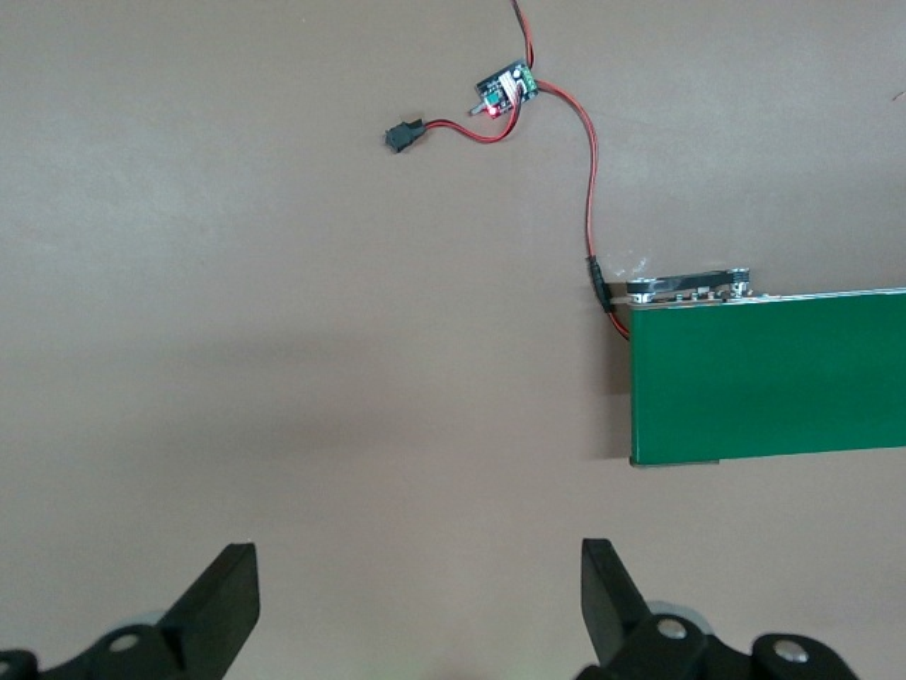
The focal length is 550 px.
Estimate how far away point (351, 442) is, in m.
0.594
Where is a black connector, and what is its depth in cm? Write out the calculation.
Position in the image: (398, 138)
Opposite edges: (388, 144), (423, 124)
Span in pixels = sqrt((423 - 388)^2 + (144 - 124)^2) = 40 px
Actual span ≈ 3.8 cm
Distance = focal length * actual span / span in pixels = 550 * 3.8 / 40 = 52.2 cm
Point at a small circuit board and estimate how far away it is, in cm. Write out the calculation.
Position in the image: (499, 91)
Opposite edges: (479, 103), (531, 75)
Span in pixels = sqrt((531 - 479)^2 + (103 - 75)^2) = 59 px
Actual span ≈ 5.4 cm
Distance = focal length * actual span / span in pixels = 550 * 5.4 / 59 = 50.3 cm
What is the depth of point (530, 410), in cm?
58.2
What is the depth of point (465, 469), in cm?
59.8
